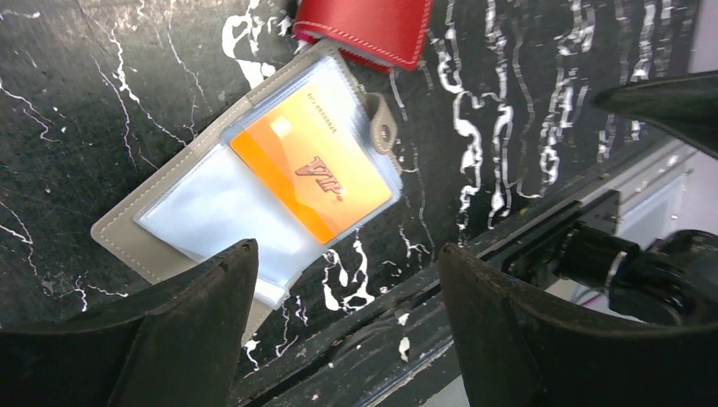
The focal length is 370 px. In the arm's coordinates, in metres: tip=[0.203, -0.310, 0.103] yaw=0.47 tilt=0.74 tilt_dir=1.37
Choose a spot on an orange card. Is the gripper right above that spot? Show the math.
Orange card: pixel (297, 147)
Going straight down, the gripper lands at: (286, 204)
Error right in the picture ≈ 0.006 m
Error up in the picture ≈ 0.033 m
Picture right, in the arm's axes = (cos(yaw), sin(yaw)) = (cos(0.47), sin(0.47)) = (0.892, 0.453)
Picture up, in the arm's axes = (-sin(yaw), cos(yaw)) = (-0.453, 0.892)
Move = error right * picture right + error up * picture up = 0.006 * (0.892, 0.453) + 0.033 * (-0.453, 0.892) = (-0.010, 0.032) m
Target = tip + move = (0.203, -0.310) + (-0.010, 0.032) = (0.193, -0.278) m
Length of the move = sqrt((-0.010)^2 + 0.032^2) = 0.034 m
Lined up (within 0.02 m)? 0.034 >= 0.02, so no
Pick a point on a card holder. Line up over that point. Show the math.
Card holder: pixel (156, 258)
Going straight down, the gripper lands at: (286, 204)
Error right in the picture ≈ -0.068 m
Error up in the picture ≈ -0.015 m
Picture right, in the arm's axes = (cos(yaw), sin(yaw)) = (cos(0.47), sin(0.47)) = (0.892, 0.453)
Picture up, in the arm's axes = (-sin(yaw), cos(yaw)) = (-0.453, 0.892)
Move = error right * picture right + error up * picture up = -0.068 * (0.892, 0.453) + (-0.015) * (-0.453, 0.892) = (-0.054, -0.044) m
Target = tip + move = (0.203, -0.310) + (-0.054, -0.044) = (0.149, -0.354) m
Length of the move = sqrt((-0.054)^2 + (-0.044)^2) = 0.070 m
Lined up already (within 0.02 m)? 0.070 >= 0.02, so no
